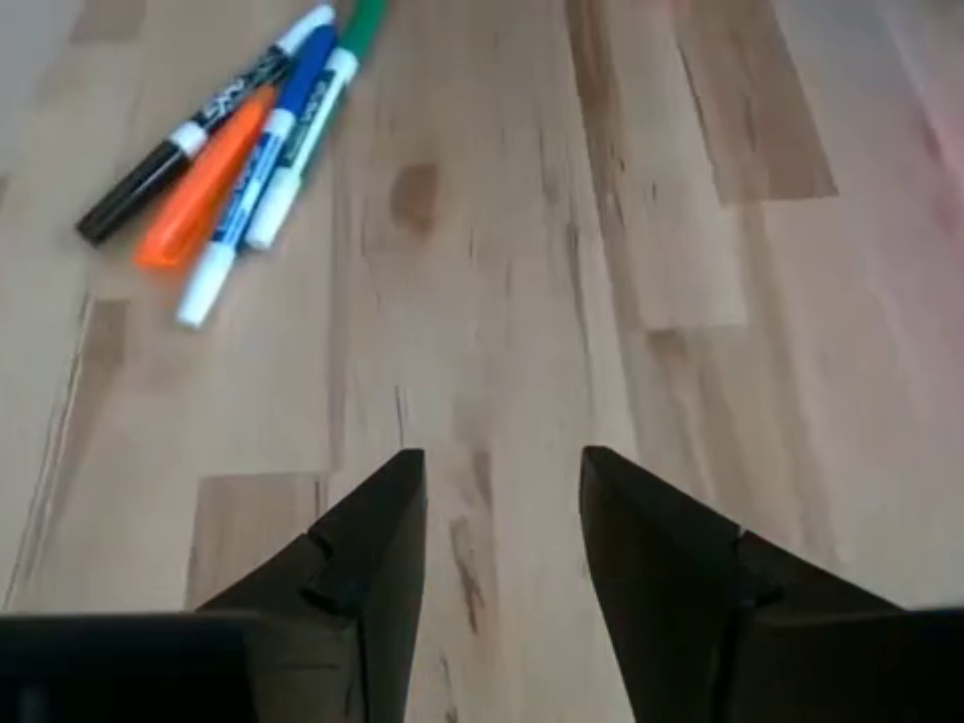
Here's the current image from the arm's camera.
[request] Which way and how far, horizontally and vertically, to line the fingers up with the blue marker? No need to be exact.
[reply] left by 0.09 meters, up by 0.01 meters
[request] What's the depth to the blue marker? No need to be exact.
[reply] 0.22 meters
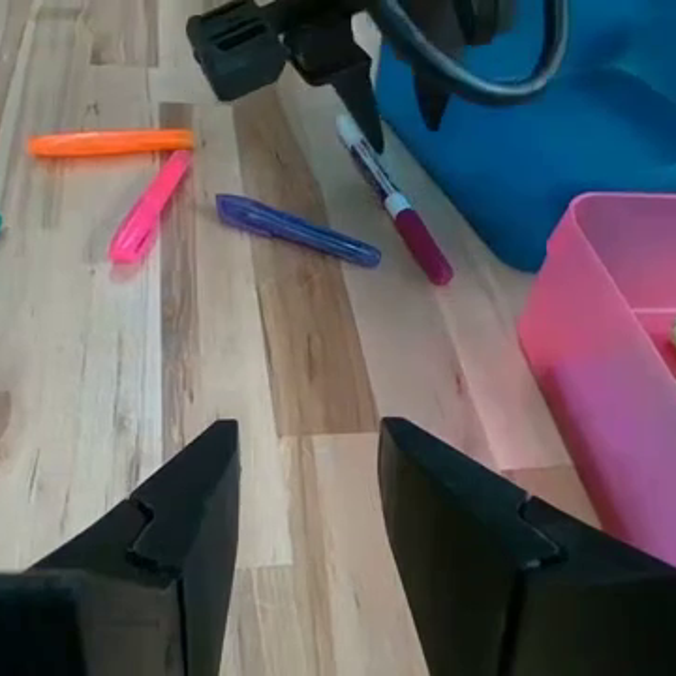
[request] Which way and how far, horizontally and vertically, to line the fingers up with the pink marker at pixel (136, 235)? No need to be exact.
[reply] left by 0.07 meters, up by 0.00 meters
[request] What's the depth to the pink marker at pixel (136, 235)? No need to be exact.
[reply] 0.29 meters
